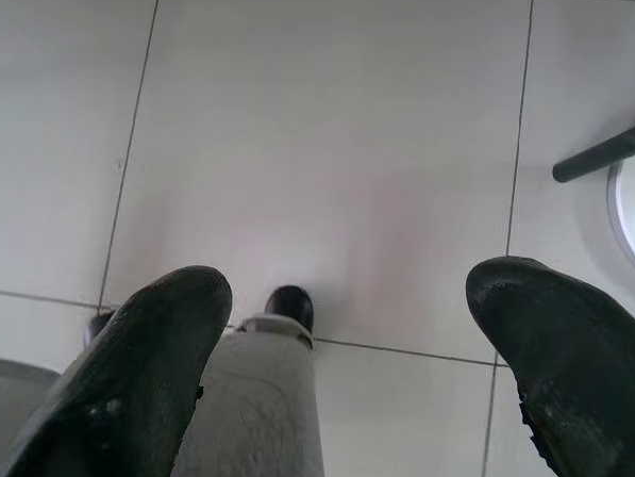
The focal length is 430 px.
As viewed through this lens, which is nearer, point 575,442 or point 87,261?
point 575,442

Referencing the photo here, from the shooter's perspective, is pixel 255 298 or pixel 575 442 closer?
pixel 575 442

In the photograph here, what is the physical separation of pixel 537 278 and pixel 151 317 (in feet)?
0.231

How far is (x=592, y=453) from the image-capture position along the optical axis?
0.065 m

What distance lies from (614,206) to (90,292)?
0.737 m

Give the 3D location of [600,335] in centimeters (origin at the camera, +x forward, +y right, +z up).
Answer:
(6.6, 4.4, -1.5)

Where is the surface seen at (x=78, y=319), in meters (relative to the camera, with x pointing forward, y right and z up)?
(0.591, -0.333, -0.113)

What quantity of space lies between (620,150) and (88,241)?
0.686 meters

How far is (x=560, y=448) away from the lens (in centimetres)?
7.1

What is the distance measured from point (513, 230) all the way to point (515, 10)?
34.1 centimetres

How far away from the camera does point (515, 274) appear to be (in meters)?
0.085

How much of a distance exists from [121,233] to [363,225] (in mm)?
347

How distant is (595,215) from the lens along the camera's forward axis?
1.935ft

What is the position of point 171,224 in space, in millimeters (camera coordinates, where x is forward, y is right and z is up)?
(610, -209, 21)

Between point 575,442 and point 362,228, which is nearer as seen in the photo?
point 575,442

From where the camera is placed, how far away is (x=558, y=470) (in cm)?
7.3

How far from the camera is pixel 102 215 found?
0.615 m

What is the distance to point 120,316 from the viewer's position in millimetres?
74

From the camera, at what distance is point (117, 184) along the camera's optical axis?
621 mm

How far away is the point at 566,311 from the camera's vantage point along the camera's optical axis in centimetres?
7.2

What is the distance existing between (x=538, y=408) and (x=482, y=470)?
0.604 metres
